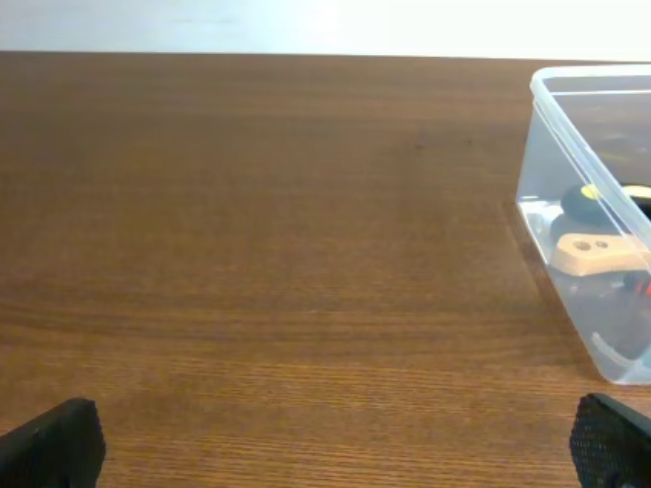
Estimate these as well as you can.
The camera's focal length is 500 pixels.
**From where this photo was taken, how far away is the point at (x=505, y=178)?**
In camera coordinates, the point at (x=505, y=178) has a depth of 39.9 centimeters.

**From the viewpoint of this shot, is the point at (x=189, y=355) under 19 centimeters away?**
nope

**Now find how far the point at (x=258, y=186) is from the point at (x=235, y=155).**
The point at (x=235, y=155) and the point at (x=258, y=186) sit about 5.3 centimeters from each other.

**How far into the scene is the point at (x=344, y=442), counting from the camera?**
The range from the camera to the point at (x=344, y=442) is 24.2 centimeters.

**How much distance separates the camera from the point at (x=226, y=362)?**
The camera is separated from the point at (x=226, y=362) by 28.0 centimeters.

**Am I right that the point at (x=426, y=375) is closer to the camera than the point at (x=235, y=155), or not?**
yep

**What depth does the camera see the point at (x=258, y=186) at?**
The point at (x=258, y=186) is at a depth of 40.2 centimeters.

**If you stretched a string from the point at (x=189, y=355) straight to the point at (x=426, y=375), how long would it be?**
Taking depth into account, the point at (x=189, y=355) and the point at (x=426, y=375) are 13.3 centimeters apart.

